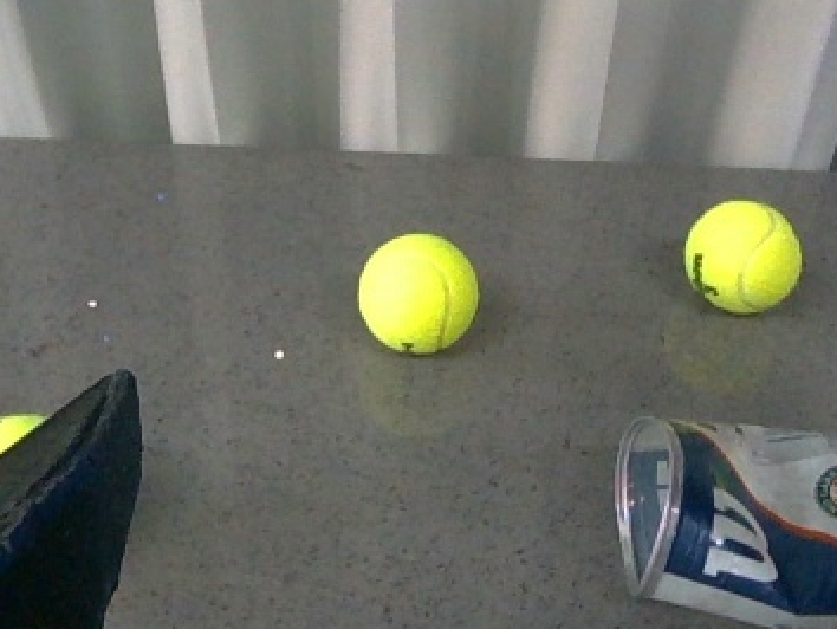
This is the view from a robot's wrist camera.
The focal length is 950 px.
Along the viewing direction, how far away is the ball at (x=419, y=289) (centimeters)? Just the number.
51.1
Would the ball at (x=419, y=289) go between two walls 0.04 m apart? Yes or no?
no
